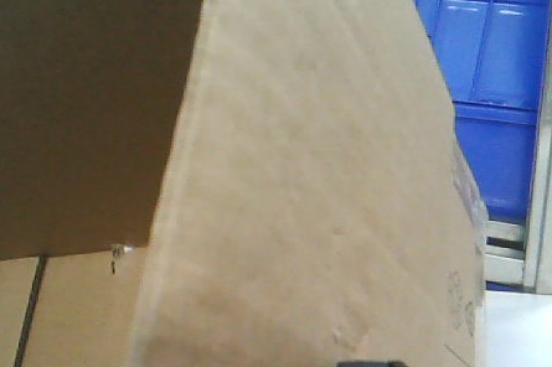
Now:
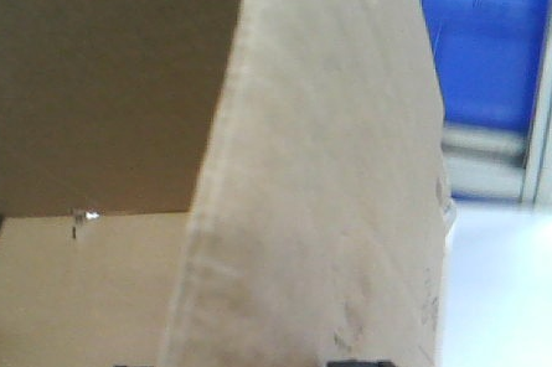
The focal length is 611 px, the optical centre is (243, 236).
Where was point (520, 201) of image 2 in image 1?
[522, 287]
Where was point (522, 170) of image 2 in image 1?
[522, 256]
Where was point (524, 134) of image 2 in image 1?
[522, 221]
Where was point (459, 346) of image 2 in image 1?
out of view
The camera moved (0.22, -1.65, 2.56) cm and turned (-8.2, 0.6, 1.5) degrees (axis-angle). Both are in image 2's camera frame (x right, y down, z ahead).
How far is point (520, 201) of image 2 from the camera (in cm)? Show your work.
Same point in image 1: (522, 287)
Lens distortion: small
With the camera's turn undone = (522, 287) rotated by (8.2, -0.6, -1.5) degrees = (514, 192)
Parallax in y = 192 − 201 = -9 px, too small to triangulate
Depth by eye ≈ 77.9 cm
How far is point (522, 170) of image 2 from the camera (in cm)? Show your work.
Same point in image 1: (522, 256)
Lens distortion: small
With the camera's turn undone = (522, 256) rotated by (8.2, -0.6, -1.5) degrees = (515, 161)
Parallax in y = 161 − 170 = -9 px, too small to triangulate
Depth by eye ≈ 76.7 cm
